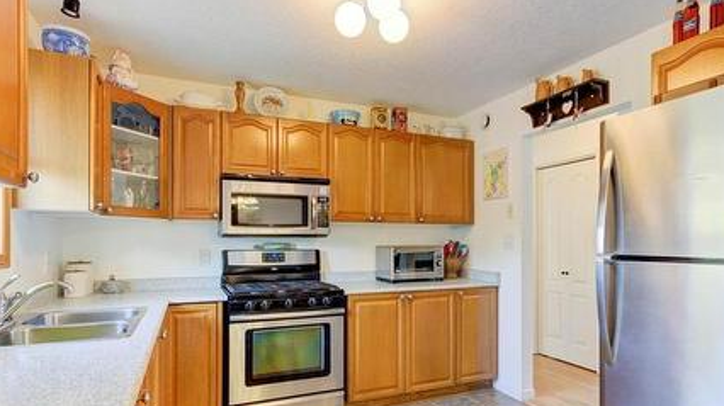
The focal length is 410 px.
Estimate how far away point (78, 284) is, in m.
2.535
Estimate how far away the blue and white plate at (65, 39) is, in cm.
197.8
